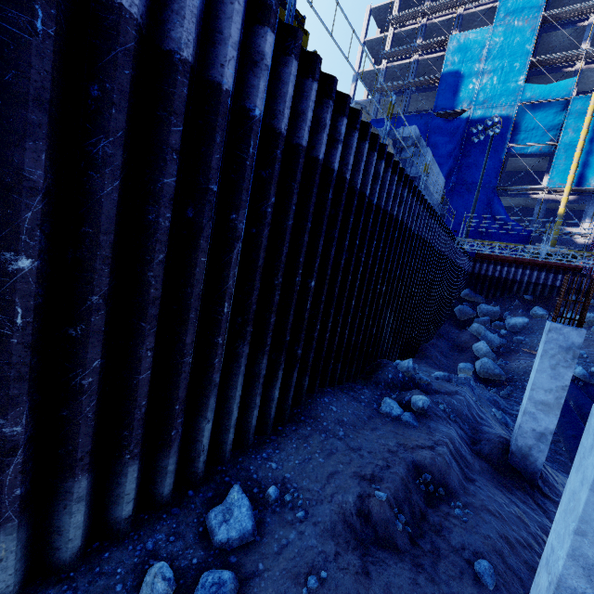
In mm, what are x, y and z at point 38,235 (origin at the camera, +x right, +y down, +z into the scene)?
(-1897, -453, 2180)

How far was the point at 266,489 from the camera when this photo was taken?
434cm

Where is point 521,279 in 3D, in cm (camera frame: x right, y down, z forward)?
(1835, -141, 2431)

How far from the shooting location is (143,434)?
3322mm

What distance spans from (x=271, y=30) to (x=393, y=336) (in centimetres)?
964

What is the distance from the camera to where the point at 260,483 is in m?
4.42

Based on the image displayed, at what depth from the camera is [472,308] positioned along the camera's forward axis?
79.3ft

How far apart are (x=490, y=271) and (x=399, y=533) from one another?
26.6 metres

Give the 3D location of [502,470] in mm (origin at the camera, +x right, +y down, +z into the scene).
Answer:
(4759, 4007, 6875)

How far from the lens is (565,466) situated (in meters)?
9.30

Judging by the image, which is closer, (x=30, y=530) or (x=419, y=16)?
(x=30, y=530)

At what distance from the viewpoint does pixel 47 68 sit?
202 cm

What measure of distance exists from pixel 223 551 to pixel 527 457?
7060 mm

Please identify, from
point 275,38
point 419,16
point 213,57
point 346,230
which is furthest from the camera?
point 419,16

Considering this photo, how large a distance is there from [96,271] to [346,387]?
6.53m

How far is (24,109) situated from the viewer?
78.3 inches

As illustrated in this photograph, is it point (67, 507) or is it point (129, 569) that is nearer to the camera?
point (67, 507)

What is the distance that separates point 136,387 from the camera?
3102 millimetres

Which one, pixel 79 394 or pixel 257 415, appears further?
pixel 257 415

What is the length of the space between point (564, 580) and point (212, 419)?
3985 mm

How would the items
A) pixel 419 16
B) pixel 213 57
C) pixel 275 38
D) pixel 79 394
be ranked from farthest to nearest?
1. pixel 419 16
2. pixel 275 38
3. pixel 213 57
4. pixel 79 394

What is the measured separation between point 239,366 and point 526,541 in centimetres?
586

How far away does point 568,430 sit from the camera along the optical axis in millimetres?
8273
